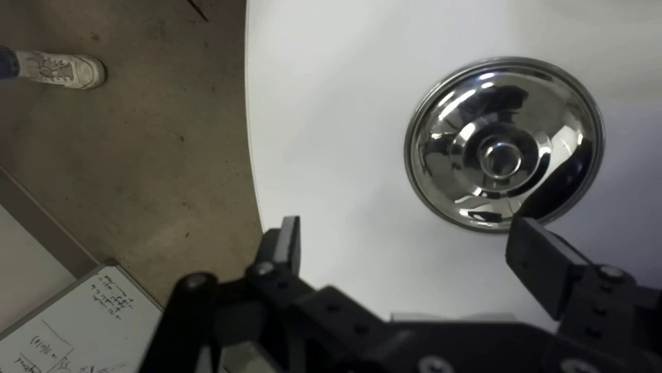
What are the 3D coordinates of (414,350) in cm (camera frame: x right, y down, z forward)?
(1.6, 3.3, 7.6)

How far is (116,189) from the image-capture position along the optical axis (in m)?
1.343

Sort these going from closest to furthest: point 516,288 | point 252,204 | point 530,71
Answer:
point 530,71 < point 516,288 < point 252,204

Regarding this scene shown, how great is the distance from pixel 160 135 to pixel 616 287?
128.0 cm

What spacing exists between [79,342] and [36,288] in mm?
283

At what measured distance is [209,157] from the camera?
118.9 centimetres

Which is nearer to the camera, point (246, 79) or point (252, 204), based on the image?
point (246, 79)

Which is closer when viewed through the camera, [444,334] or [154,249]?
[444,334]

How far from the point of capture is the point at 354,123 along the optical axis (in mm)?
225

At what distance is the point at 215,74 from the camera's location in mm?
1081

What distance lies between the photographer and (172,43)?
3.547 feet

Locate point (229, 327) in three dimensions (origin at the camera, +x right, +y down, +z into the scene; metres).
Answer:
(-0.029, 0.041, 0.110)

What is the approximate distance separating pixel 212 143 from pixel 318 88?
3.312 ft

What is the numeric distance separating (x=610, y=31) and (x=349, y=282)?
20.3 centimetres

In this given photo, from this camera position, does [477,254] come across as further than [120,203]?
No

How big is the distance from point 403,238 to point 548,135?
10.0cm

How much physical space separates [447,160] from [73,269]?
1.659 m

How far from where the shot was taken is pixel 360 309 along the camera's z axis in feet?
0.298

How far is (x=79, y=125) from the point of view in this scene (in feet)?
4.229

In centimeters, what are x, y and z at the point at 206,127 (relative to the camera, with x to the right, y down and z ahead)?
(-38.1, -18.0, 115.3)

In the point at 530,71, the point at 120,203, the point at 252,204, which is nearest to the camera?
the point at 530,71

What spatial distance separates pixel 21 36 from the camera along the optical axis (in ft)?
4.039

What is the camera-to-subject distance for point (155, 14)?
1.064m
